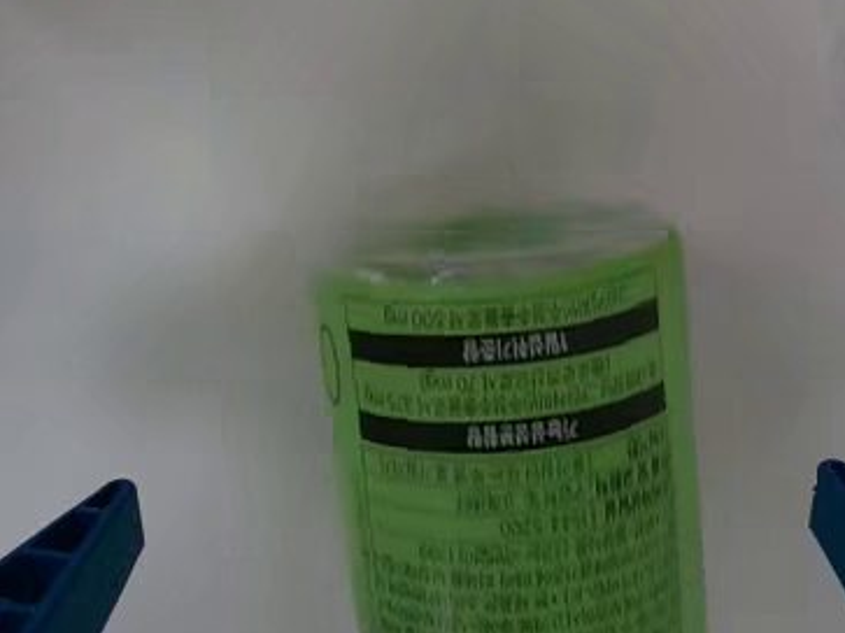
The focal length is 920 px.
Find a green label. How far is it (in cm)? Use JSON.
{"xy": [529, 557], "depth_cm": 13.4}
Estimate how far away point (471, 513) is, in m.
0.135
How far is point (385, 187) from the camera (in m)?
0.188
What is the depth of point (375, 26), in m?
0.183
